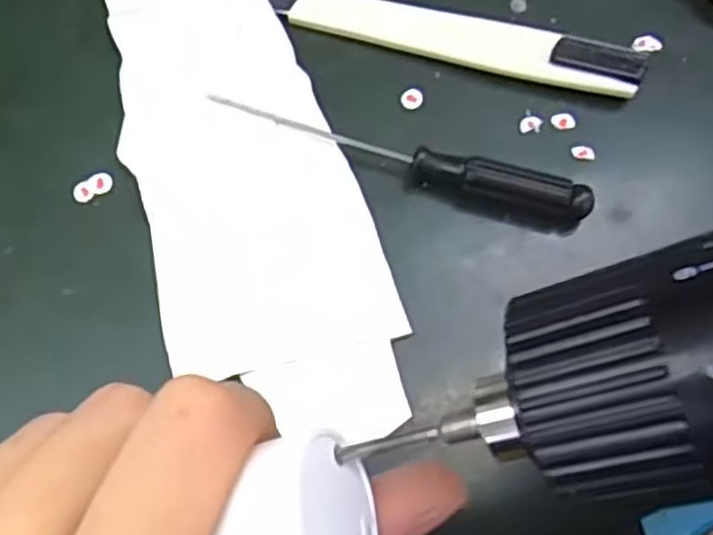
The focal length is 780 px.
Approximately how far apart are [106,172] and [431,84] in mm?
121

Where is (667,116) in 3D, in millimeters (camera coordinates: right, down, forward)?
(109, -53, 285)

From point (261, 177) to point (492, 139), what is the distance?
8.3 cm

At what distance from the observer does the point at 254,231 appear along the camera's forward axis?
0.267 metres

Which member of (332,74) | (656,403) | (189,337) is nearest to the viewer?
(656,403)

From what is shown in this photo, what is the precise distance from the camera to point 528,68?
28.4 cm

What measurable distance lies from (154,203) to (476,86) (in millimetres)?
123

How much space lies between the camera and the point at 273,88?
279mm

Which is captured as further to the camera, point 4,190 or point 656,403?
point 4,190

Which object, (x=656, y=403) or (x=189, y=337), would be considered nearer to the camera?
(x=656, y=403)

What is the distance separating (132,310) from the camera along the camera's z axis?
0.829 ft

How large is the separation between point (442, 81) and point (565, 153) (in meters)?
0.051

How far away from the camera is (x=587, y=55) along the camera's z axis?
28.0cm

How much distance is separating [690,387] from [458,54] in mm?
213

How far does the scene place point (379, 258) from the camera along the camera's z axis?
26.1cm

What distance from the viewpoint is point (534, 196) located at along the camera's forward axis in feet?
0.864

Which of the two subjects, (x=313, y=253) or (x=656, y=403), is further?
(x=313, y=253)

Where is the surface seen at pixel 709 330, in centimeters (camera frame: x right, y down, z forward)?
(4.2, 0.8, 9.7)

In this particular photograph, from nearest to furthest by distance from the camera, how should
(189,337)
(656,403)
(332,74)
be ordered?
(656,403) < (189,337) < (332,74)

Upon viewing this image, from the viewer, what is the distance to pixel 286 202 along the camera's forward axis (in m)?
0.270

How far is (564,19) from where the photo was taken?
11.77 inches

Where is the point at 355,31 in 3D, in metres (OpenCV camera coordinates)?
(-0.001, -0.087, 0.289)

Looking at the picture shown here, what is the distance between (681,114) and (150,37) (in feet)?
0.631
